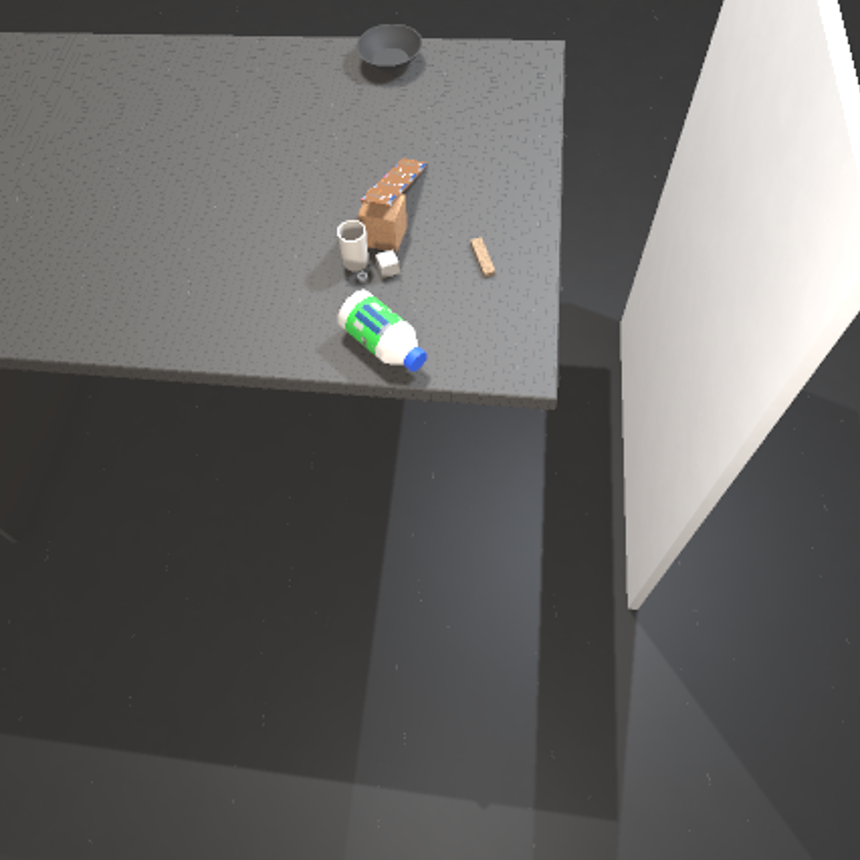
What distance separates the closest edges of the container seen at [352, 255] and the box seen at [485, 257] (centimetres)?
15 centimetres
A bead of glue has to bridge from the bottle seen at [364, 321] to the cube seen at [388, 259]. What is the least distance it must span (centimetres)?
5 centimetres
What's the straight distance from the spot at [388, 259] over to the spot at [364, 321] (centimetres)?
13 centimetres
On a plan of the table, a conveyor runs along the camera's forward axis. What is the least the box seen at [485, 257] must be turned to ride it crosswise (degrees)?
75 degrees
